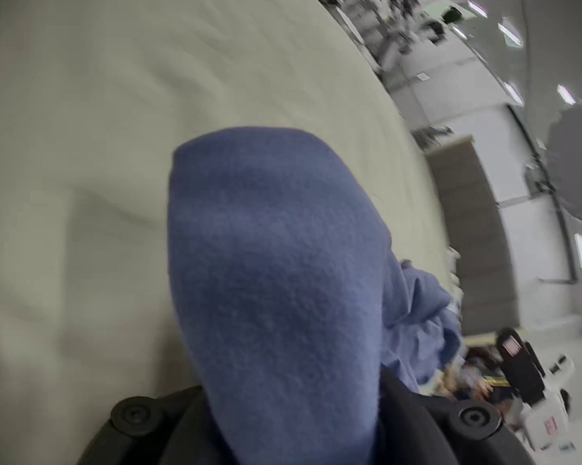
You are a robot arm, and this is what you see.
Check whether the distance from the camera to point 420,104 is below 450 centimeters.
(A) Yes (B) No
(A) Yes

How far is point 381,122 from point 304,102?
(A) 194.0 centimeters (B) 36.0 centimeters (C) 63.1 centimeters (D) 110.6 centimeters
(B) 36.0 centimeters

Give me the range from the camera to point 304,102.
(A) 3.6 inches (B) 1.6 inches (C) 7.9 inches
(C) 7.9 inches

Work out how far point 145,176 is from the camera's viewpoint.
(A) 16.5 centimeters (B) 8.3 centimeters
(B) 8.3 centimeters

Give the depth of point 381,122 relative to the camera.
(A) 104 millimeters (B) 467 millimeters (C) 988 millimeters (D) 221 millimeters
(B) 467 millimeters

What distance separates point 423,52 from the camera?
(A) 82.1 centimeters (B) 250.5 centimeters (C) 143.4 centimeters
(B) 250.5 centimeters

